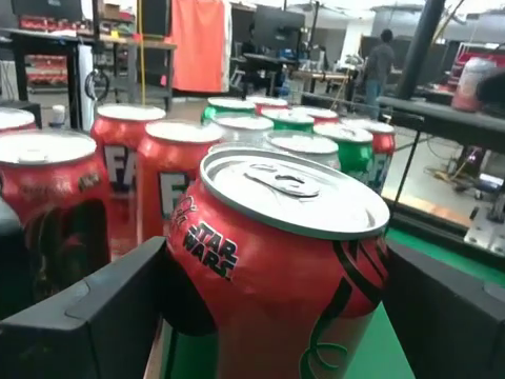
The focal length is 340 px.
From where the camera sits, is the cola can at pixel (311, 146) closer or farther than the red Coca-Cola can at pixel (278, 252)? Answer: Farther.
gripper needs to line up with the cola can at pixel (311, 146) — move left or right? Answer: Right.
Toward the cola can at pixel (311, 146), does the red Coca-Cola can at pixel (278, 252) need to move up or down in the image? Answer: Up.
